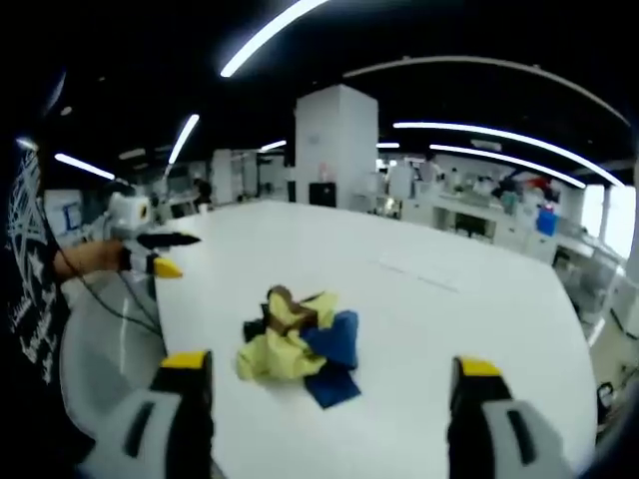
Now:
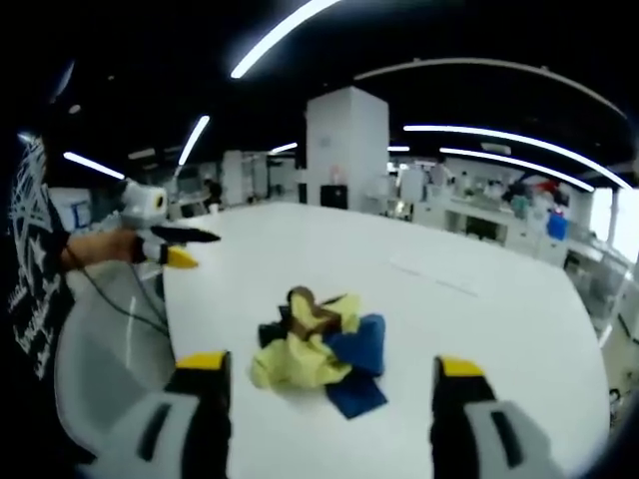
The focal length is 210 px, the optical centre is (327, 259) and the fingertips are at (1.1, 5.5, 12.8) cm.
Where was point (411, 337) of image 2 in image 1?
[388, 332]
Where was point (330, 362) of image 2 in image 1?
[306, 355]
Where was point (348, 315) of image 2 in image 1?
[325, 312]
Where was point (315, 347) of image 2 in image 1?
[292, 342]
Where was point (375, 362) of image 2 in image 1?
[349, 356]
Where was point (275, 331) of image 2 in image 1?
[257, 328]
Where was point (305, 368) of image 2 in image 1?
[282, 361]
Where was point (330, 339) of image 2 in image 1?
[306, 334]
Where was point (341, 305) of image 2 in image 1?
[319, 303]
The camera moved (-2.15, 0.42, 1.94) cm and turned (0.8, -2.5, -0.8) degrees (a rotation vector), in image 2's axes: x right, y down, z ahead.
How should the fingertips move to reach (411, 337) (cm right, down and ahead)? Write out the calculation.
Match in image 1: (388, 332)
Lens distortion: too large to triangulate
Depth ≈ 31.4 cm
Right of the camera ≈ 14.0 cm
Down from the camera ≈ 13.1 cm
Offset = (right, down, depth) − fingertips = (14.0, 13.1, 31.4) − (1.1, 5.5, 12.8) = (12.9, 7.6, 18.6) cm
Would closing now pinch that exact spot? no
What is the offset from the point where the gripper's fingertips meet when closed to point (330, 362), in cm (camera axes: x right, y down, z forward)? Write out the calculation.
Match in image 1: (306, 355)
Lens distortion: too large to triangulate
Depth ≈ 23.3 cm
Right of the camera ≈ 0.4 cm
Down from the camera ≈ 12.6 cm
Offset = (right, down, depth) − fingertips = (0.4, 12.6, 23.3) − (1.1, 5.5, 12.8) = (-0.7, 7.1, 10.5) cm
Would closing now pinch that exact spot? no
